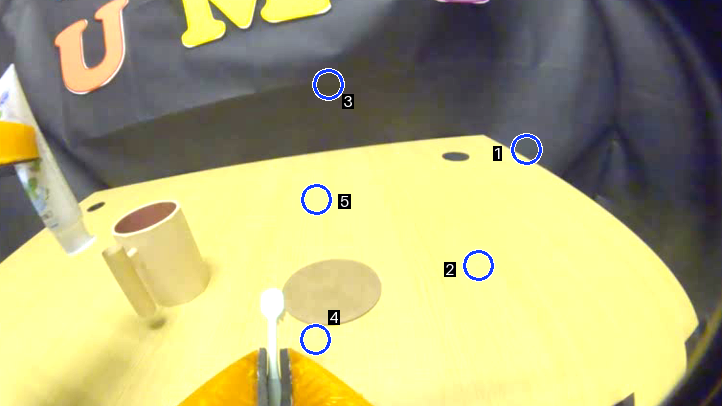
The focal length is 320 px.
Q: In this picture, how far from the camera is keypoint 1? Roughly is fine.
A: 69cm
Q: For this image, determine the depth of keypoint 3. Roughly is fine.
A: 62cm
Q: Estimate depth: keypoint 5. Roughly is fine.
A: 46cm
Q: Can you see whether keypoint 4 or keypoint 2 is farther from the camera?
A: Keypoint 2
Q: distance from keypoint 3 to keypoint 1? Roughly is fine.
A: 51cm
